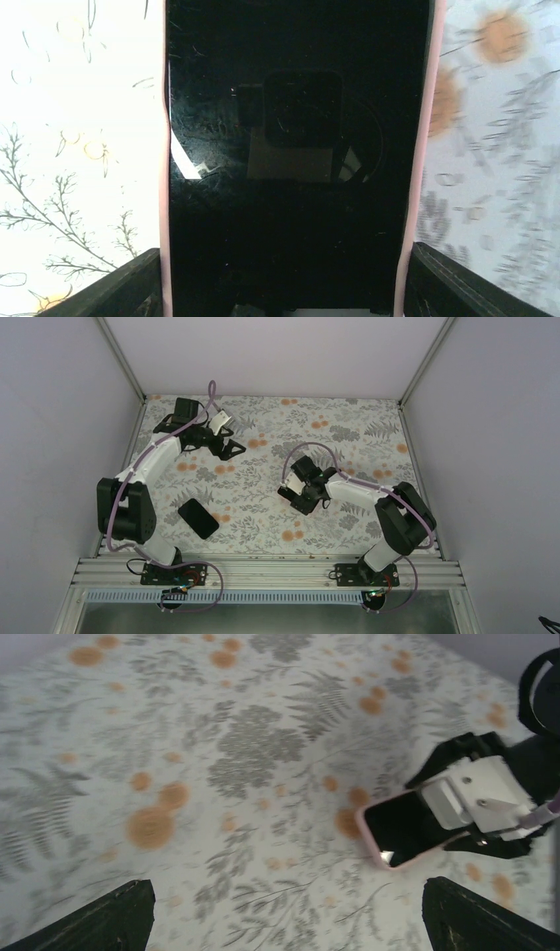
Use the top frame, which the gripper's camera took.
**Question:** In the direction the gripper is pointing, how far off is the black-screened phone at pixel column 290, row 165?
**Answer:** 0.009 metres

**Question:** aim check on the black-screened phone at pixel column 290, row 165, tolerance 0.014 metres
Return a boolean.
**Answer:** false

